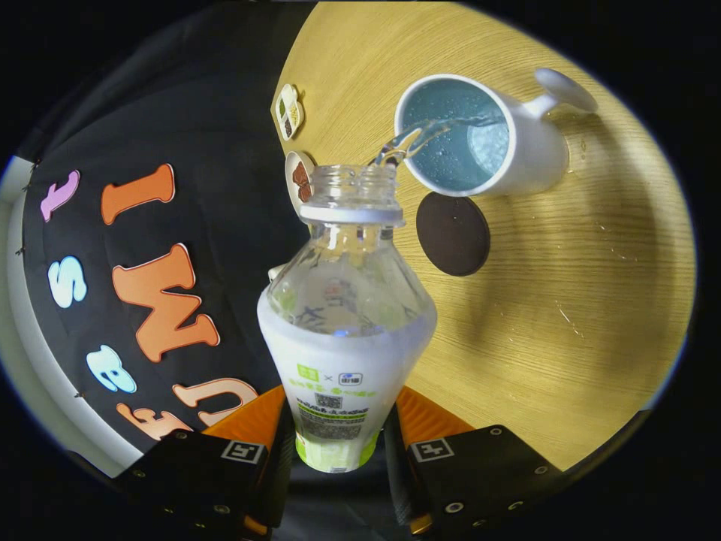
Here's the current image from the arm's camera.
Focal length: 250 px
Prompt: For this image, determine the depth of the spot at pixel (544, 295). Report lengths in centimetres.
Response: 18.9 centimetres from the camera.

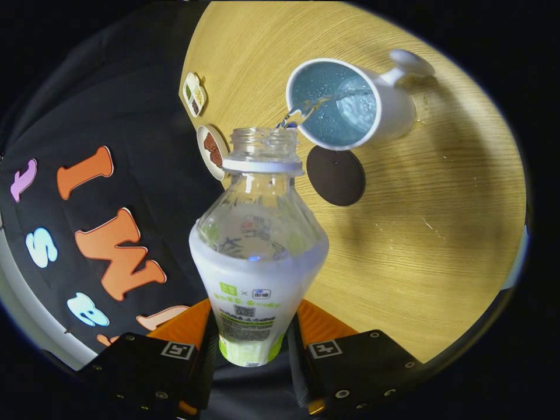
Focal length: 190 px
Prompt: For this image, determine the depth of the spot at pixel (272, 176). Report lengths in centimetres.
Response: 7.7 centimetres from the camera.

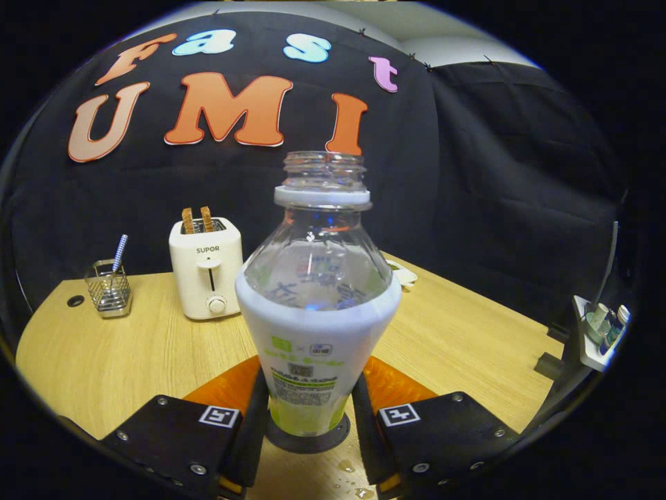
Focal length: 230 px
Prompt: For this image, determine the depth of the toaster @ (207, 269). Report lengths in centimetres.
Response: 28.4 centimetres from the camera.

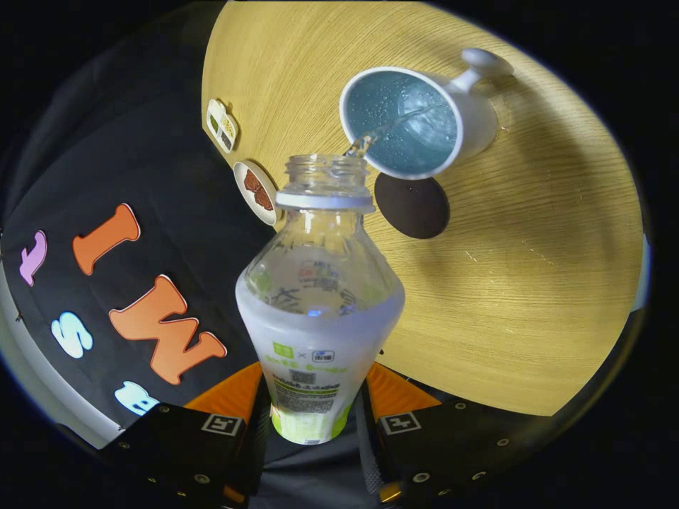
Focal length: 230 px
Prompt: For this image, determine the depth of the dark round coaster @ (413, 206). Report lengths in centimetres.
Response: 27.7 centimetres from the camera.

